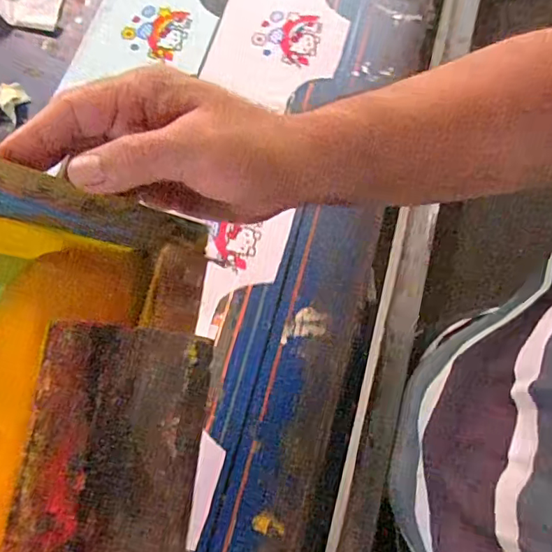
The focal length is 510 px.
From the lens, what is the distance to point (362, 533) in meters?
0.442

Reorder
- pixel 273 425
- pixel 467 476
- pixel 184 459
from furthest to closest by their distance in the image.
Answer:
pixel 273 425
pixel 467 476
pixel 184 459

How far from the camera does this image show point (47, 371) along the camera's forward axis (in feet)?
0.822

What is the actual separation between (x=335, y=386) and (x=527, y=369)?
7.84 inches

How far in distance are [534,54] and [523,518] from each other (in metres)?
0.285

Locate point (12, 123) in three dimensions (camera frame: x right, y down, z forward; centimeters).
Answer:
(-30.5, -17.5, 57.2)

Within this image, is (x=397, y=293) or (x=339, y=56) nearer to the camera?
(x=397, y=293)

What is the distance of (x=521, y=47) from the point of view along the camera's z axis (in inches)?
13.66

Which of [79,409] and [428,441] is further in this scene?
[428,441]

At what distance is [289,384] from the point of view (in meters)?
0.499

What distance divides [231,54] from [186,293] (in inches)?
17.39

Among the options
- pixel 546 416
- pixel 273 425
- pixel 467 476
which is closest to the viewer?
pixel 546 416

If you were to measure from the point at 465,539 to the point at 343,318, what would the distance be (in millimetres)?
227

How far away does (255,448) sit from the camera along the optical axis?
0.473m

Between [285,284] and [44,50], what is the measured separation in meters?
0.426

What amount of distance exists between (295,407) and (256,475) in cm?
7.4

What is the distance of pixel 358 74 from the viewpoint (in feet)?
2.025

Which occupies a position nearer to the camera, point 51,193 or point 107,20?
point 51,193

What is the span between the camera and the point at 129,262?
0.970 feet

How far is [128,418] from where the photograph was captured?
0.231 m

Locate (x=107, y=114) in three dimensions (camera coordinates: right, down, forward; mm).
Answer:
(-86, -82, 258)

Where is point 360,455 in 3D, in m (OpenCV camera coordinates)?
(0.078, 0.168, 0.474)

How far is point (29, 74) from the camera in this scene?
0.615 metres
